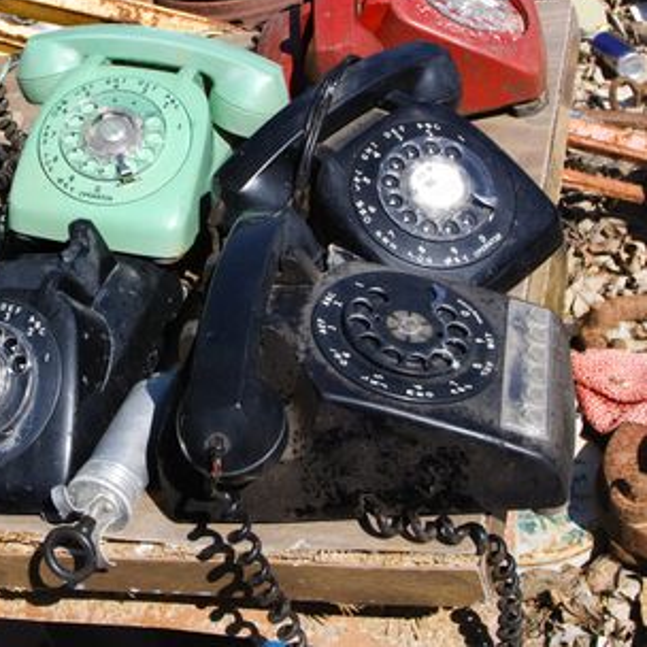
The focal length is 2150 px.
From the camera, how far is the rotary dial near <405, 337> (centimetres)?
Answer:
123.0
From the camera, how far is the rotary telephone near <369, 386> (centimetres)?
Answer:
120.3
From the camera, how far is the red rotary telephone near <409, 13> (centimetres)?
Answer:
150.2
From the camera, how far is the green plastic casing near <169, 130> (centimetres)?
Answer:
143.1
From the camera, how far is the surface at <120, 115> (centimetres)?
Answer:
145.0
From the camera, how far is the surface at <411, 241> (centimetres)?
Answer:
133.9
